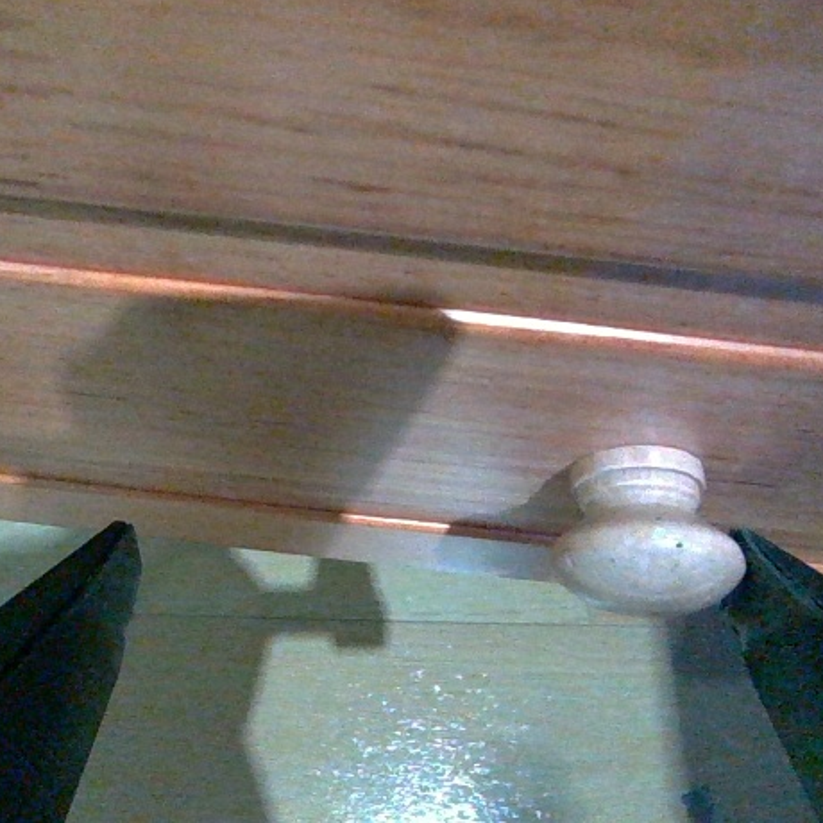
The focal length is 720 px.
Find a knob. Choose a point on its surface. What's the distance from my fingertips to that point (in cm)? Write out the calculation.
Where the fingertips would meet: at (419, 554), depth ≈ 10.2 cm
Knob: at (641, 555), depth ≈ 8.2 cm
Ahead = object depth − fingertip depth = 8.2 − 10.2 = -2.0 cm
Right of the fingertips ≈ 2.4 cm
Down from the fingertips ≈ -0.4 cm
Total distance = √(ahead² + right² + down²) = √((-2.0)² + 2.4² + (-0.4)²) = 3.1 cm
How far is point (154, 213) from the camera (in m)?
0.065
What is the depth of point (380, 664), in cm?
37.4
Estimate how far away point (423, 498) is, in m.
0.112
